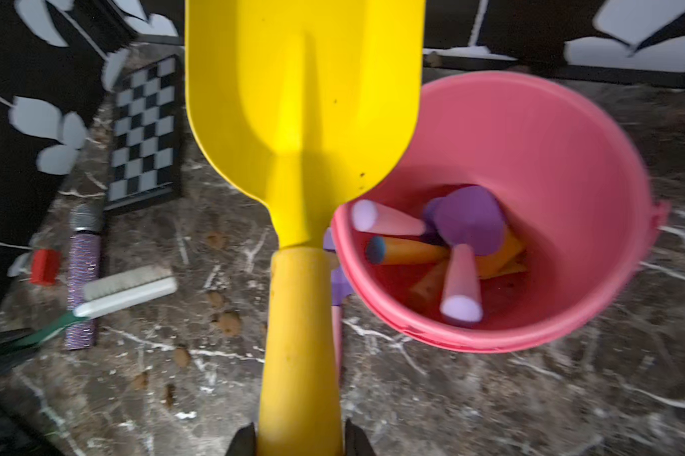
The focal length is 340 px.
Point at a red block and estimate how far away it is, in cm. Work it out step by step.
Position in the image: (46, 261)
Endpoints: (43, 285), (48, 249)
Span in the image = √((48 - 43)² + (285 - 249)²) = 36 px
True span ≈ 6.2 cm
Distance from the camera = focal length × true span / span in the image = 340 × 6.2 / 36 = 58.6 cm
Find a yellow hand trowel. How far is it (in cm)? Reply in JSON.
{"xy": [303, 17], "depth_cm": 11.5}
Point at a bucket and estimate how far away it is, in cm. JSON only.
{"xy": [510, 133], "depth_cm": 30.8}
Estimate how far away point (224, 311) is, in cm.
49.2
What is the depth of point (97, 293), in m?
0.31
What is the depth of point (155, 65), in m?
0.65
